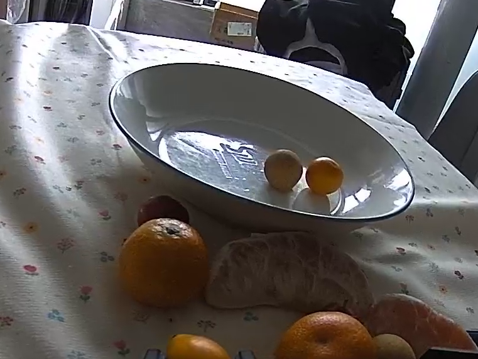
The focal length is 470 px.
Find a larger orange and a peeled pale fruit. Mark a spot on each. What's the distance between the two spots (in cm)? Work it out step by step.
Larger orange: at (163, 260), depth: about 19.3 cm
Peeled pale fruit: at (282, 170), depth: about 29.0 cm
Difference across the image: about 8.6 cm
Depth difference = 29.0 - 19.3 = 9.7 cm
Straight-line distance = sqrt(difference across the image^2 + depth difference^2) = sqrt(8.6^2 + 9.7^2) = 13.0 cm
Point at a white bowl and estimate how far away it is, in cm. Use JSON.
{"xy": [205, 127], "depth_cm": 33.7}
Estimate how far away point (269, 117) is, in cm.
36.3
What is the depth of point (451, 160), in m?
1.172
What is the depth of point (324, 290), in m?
0.223
